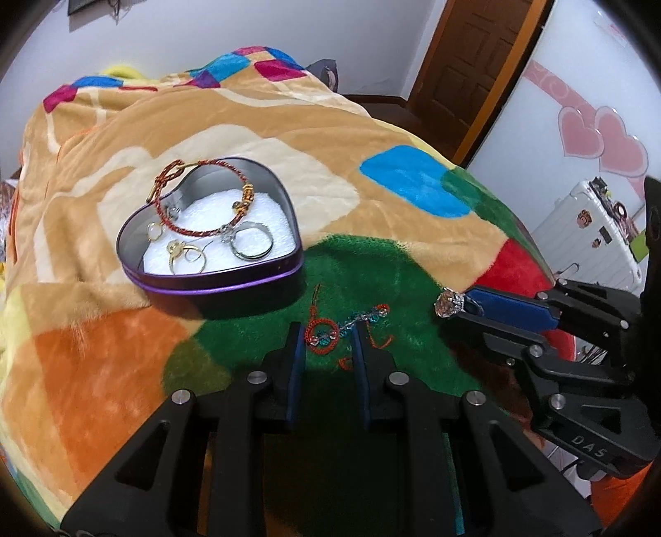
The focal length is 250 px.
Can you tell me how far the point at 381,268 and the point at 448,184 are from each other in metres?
0.138

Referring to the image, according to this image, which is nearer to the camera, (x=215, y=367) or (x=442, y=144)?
(x=215, y=367)

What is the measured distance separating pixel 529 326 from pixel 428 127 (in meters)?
2.080

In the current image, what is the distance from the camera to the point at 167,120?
184 millimetres

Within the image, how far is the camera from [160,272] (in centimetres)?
10.2

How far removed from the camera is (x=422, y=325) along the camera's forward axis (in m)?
0.128

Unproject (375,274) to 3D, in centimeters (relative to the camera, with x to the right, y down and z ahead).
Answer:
(2.5, 0.5, 14.0)

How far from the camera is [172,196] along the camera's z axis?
12.2 centimetres

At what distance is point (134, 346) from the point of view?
0.314ft

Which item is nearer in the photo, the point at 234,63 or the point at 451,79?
the point at 234,63

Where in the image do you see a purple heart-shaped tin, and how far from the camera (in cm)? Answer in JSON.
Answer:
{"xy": [215, 285], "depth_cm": 9.6}

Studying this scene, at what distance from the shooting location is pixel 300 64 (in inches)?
46.36

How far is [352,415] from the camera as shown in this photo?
0.099 metres

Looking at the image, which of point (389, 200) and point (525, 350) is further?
point (389, 200)

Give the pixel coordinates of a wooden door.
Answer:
(475, 62)

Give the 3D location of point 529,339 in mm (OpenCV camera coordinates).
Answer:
(88, 33, 84)

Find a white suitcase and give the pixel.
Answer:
(599,231)

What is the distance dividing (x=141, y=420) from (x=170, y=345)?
44 mm

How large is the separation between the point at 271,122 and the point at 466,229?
208 millimetres

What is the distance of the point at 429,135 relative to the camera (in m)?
1.627

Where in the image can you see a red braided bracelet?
[203, 231]
